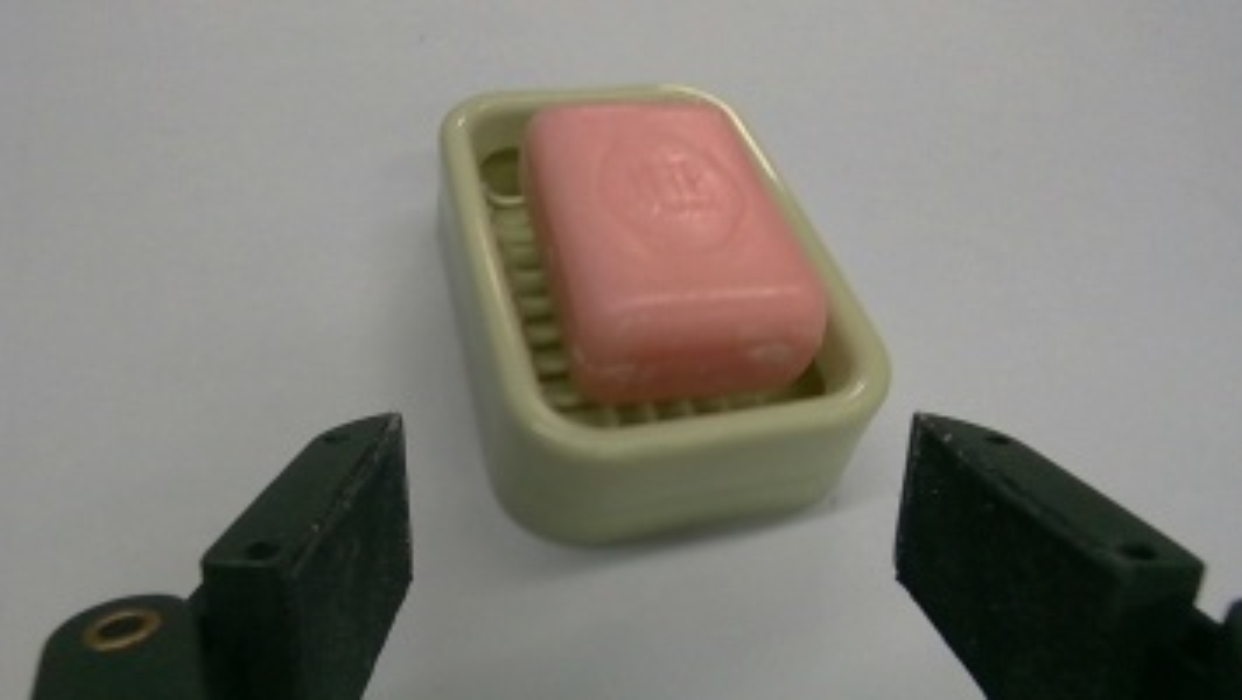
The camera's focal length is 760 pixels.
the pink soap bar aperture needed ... 5.3 centimetres
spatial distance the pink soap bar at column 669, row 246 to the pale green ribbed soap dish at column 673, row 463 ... 4.5 centimetres
